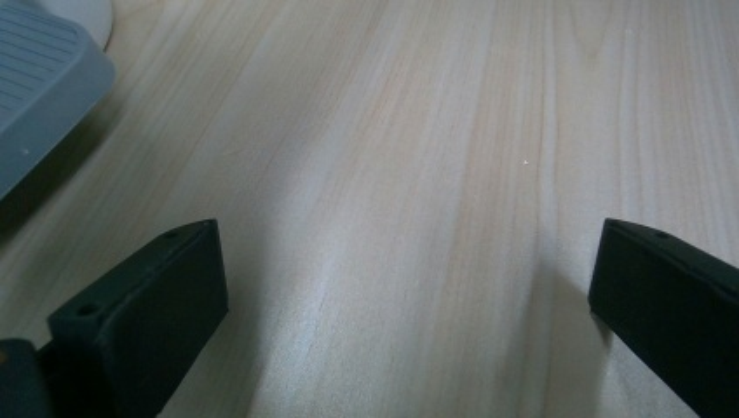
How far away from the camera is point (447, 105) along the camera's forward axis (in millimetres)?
125

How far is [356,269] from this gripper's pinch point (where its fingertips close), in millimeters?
21

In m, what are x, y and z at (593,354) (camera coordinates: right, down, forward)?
(0.054, 0.035, 0.090)

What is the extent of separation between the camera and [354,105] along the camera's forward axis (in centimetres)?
12.5

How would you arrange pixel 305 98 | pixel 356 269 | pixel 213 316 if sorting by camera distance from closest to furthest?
1. pixel 213 316
2. pixel 356 269
3. pixel 305 98

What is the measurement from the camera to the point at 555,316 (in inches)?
3.71

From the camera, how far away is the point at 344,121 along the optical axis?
12.2 cm

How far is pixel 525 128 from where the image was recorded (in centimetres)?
12.1

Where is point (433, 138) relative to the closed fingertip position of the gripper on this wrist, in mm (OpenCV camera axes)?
(10, -29, 7)

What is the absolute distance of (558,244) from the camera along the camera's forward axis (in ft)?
0.338

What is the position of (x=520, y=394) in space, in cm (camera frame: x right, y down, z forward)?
(3.5, 4.3, 8.6)

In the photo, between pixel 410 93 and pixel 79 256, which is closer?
pixel 79 256

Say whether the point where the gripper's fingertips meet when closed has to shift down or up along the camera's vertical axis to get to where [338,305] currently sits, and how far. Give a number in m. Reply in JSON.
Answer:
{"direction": "down", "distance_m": 0.018}

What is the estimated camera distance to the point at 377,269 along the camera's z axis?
0.100 metres

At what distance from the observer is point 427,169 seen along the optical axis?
0.114 meters

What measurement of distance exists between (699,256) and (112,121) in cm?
15.5

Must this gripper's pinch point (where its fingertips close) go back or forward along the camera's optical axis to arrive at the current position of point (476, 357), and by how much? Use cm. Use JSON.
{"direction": "back", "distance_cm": 2.3}

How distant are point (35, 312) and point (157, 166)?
0.048 meters

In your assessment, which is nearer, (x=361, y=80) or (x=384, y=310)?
(x=384, y=310)

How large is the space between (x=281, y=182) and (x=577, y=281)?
0.086 metres

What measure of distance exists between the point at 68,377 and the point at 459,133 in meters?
0.109

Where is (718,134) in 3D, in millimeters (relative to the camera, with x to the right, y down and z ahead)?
(113, -24, 120)

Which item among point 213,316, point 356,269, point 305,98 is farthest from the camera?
point 305,98

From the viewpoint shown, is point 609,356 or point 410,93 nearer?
point 609,356

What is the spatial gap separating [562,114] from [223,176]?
11.0cm

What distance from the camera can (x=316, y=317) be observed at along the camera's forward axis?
0.308ft

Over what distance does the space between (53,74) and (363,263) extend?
0.086m
